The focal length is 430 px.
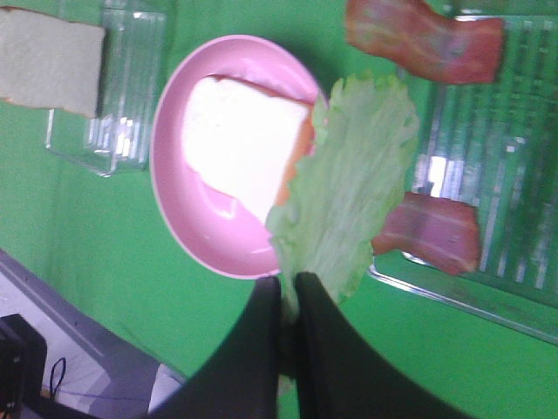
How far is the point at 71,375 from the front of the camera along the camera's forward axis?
3.337 ft

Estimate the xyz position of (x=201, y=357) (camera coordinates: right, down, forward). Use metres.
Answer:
(-0.078, 0.166, 0.444)

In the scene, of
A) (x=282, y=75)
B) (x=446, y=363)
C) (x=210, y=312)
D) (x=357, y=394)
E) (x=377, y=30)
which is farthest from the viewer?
(x=210, y=312)

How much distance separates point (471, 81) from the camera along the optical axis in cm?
28.5

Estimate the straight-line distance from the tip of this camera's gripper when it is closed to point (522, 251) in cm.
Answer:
21.8

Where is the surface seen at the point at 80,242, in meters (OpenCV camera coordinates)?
(-0.253, 0.063, 0.560)

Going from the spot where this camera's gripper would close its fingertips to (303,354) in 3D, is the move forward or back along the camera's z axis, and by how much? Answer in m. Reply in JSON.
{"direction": "back", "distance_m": 0.029}

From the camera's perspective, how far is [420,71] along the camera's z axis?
11.10 inches

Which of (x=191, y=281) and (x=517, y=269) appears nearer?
(x=517, y=269)

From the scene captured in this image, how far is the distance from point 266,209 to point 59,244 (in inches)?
14.55

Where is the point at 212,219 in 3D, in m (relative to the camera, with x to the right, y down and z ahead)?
(-0.064, 0.025, 0.420)

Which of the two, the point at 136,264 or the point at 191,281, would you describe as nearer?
the point at 191,281

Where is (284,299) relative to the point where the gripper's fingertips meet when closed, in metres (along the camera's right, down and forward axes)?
(0.001, -0.005, -0.014)

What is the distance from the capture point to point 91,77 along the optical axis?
0.506m

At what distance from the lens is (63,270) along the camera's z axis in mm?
586

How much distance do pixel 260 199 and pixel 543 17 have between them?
0.228m

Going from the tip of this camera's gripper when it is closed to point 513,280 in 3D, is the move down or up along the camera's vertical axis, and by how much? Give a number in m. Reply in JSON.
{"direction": "down", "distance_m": 0.024}

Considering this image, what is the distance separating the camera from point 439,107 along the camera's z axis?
302mm

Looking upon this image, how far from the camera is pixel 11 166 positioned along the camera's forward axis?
2.158 ft

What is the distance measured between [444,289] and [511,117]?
0.122 metres

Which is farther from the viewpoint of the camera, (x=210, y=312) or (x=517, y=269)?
(x=210, y=312)

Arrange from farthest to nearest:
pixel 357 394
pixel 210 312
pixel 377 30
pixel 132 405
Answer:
pixel 132 405 → pixel 210 312 → pixel 377 30 → pixel 357 394

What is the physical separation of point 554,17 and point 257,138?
0.214m

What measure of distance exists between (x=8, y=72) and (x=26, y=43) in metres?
0.035

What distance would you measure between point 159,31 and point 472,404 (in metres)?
0.436

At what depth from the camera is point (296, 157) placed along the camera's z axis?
1.133 feet

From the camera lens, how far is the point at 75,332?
1109 mm
